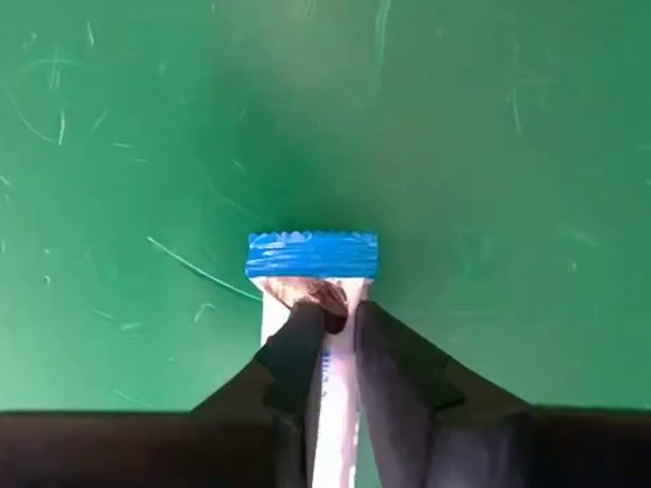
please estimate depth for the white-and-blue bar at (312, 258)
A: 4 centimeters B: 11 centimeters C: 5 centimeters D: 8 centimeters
B
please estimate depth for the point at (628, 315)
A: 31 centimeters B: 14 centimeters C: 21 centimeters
B
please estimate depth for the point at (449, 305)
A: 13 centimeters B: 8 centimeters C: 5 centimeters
A
